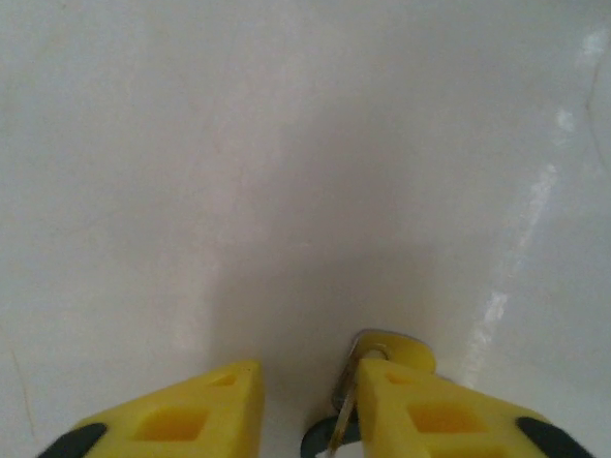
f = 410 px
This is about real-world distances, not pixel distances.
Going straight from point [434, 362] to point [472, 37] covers 2.8 in.
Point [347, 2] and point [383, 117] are 0.9 in apart.
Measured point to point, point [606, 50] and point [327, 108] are 2.2 in apart.
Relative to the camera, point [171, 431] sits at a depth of 2.9 in.
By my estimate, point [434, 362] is 3.7 in from the camera.
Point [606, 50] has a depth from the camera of 3.1 in.
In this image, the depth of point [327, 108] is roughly 3.4 in.
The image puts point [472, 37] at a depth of 3.2 in.
